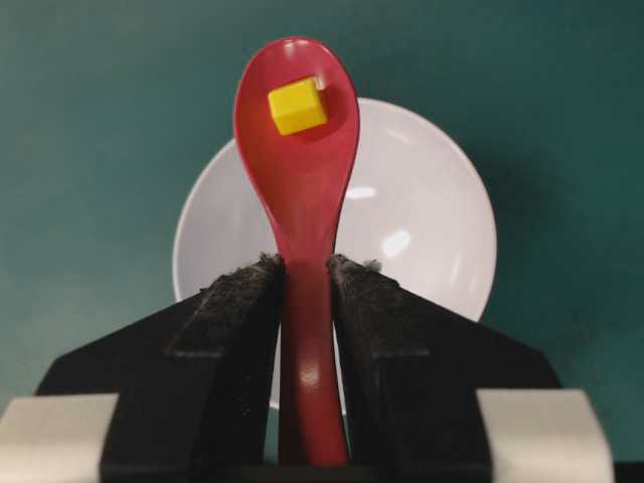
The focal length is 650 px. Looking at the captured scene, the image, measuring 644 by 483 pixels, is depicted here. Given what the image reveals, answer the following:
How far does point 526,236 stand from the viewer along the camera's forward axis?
357 mm

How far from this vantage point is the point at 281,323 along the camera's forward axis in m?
0.143

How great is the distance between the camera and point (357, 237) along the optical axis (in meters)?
0.371

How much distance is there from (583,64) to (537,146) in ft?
0.191

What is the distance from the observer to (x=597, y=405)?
12.69 inches

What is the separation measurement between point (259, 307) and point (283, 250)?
43 millimetres

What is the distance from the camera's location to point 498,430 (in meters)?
0.075

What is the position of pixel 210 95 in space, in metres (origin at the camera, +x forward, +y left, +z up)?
(0.438, 0.072, 0.105)

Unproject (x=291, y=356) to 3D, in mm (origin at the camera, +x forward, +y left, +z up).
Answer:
(133, 5, -22)

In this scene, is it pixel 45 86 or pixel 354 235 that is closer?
pixel 354 235

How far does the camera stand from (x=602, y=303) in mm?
336

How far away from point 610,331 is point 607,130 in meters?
0.115

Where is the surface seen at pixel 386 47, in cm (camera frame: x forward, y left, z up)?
(41.8, -4.4, 13.0)

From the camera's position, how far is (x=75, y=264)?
419mm

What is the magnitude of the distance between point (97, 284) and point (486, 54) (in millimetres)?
280

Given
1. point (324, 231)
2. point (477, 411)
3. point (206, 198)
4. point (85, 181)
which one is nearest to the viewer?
point (477, 411)

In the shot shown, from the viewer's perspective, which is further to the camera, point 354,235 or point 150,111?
point 150,111

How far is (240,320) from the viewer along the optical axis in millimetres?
102

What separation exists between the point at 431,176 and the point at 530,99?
0.090 m

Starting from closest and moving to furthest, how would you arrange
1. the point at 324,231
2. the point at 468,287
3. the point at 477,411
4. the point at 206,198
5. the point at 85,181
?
the point at 477,411 → the point at 324,231 → the point at 468,287 → the point at 206,198 → the point at 85,181

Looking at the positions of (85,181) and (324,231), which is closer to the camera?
(324,231)

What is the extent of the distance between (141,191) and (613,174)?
285 mm

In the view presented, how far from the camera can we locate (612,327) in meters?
0.331
